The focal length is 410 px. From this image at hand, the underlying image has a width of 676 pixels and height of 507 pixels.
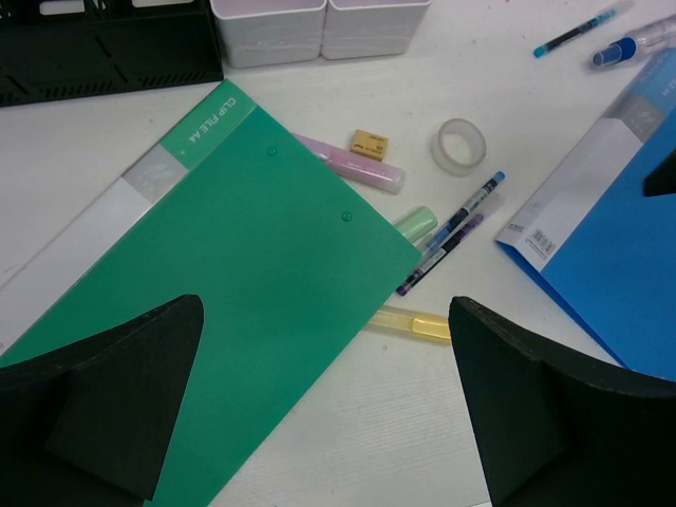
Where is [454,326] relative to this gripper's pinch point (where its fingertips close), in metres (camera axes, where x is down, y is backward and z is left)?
(0.008, 0.005, -0.046)

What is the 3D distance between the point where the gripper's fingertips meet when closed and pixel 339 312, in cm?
20.3

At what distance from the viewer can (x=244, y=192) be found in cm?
35.3

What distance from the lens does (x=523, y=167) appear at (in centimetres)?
41.5

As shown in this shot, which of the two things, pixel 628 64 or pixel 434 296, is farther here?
pixel 628 64

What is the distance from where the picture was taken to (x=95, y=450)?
8.7cm

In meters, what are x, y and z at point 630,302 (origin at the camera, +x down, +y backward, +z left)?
(0.042, -0.396, -0.280)

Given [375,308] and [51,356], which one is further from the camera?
[375,308]

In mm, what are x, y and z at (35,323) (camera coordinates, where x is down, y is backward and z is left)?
(52, -327, 245)

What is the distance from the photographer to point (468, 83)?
1.391 ft

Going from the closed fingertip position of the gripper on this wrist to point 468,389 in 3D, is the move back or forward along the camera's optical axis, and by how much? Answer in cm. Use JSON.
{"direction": "back", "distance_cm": 2.1}

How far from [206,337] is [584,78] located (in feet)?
1.537

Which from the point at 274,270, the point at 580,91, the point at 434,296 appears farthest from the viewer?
the point at 580,91

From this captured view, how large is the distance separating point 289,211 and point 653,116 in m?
0.394

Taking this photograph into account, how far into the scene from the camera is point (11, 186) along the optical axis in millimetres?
352

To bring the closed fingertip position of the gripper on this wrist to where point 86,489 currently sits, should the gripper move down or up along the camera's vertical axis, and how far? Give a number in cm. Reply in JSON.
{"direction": "down", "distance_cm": 3.2}

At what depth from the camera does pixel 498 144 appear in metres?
0.416

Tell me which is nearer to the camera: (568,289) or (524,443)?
(524,443)

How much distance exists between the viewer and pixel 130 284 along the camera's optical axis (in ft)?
1.102

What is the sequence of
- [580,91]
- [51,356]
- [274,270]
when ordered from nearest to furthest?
[51,356] < [274,270] < [580,91]

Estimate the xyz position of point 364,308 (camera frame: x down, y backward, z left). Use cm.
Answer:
(4.3, -35.2, -2.0)

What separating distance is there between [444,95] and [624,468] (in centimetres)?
41.3

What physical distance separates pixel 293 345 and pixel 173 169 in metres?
0.189

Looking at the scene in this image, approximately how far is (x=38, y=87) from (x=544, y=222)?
464 millimetres

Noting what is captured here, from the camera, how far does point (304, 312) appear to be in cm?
34.8

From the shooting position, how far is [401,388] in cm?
36.3

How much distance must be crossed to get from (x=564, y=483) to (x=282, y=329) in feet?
0.936
